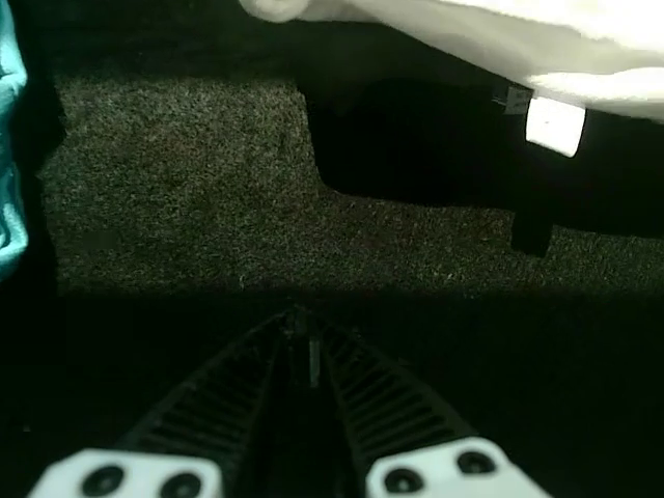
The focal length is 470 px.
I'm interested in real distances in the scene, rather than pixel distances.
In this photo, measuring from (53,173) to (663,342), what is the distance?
22.9 cm

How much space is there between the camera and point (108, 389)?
15.9cm

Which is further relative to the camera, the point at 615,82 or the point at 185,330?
the point at 185,330

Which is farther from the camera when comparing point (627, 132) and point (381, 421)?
point (627, 132)

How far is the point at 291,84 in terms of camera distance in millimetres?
169

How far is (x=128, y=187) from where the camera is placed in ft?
0.531

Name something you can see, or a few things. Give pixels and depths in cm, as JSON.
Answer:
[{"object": "white shirt", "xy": [488, 36], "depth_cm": 11.6}, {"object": "table", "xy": [187, 206], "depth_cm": 16.4}]

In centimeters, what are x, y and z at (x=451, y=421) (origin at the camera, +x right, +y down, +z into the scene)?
(2.3, 3.3, 8.7)

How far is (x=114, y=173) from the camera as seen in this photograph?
16.2 centimetres

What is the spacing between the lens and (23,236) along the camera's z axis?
0.144 meters

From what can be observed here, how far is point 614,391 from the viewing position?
0.580 feet

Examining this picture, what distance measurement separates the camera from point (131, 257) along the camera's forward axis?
0.161m

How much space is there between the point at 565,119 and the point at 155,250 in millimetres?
134

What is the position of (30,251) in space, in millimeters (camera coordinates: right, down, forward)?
(-99, 3, 158)

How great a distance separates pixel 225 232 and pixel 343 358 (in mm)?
75

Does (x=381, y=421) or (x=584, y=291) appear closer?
(x=381, y=421)

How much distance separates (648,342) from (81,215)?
211 millimetres

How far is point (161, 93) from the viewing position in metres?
0.164
